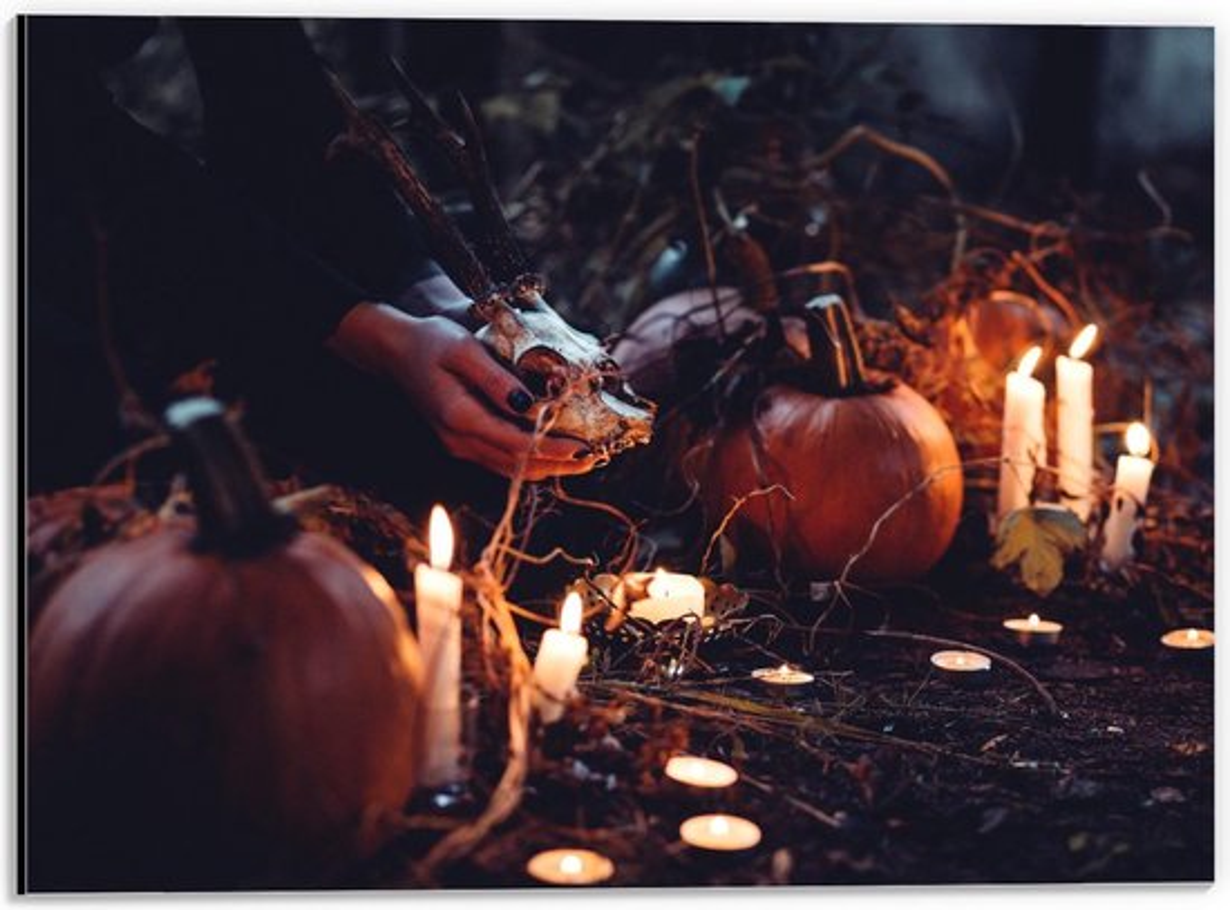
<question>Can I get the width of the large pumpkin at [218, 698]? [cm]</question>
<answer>About 19.1 centimeters</answer>
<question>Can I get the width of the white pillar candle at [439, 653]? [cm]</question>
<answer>About 1.8 centimeters</answer>
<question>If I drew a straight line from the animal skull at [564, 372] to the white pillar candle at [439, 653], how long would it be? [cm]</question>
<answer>About 23.3 centimeters</answer>
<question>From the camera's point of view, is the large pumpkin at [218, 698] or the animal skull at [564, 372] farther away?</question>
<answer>The animal skull</answer>
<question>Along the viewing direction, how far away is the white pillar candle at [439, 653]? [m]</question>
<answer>About 1.165 meters</answer>
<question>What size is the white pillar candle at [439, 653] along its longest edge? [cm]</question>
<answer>About 14.3 centimeters</answer>
